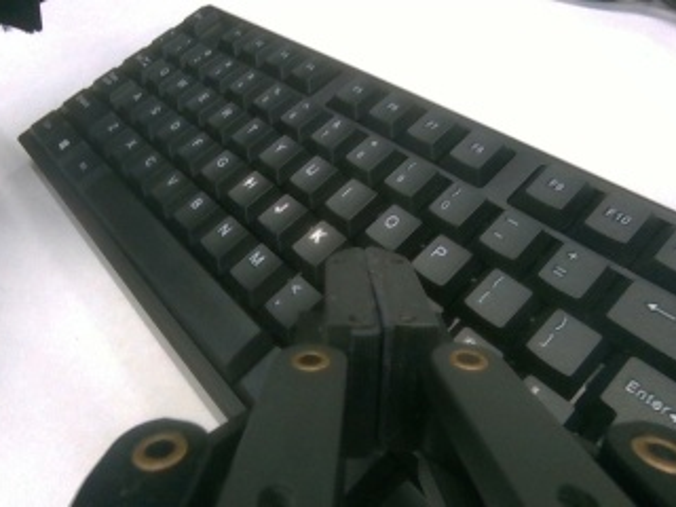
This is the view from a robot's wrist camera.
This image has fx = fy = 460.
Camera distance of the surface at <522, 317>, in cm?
Around 12.0 cm
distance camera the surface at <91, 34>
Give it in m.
Around 0.307 m
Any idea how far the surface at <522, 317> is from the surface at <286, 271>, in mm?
Around 70 mm
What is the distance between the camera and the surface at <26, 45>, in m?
Around 0.316 m
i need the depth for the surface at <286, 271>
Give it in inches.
Around 5.7 in
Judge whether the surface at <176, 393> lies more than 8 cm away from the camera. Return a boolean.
True
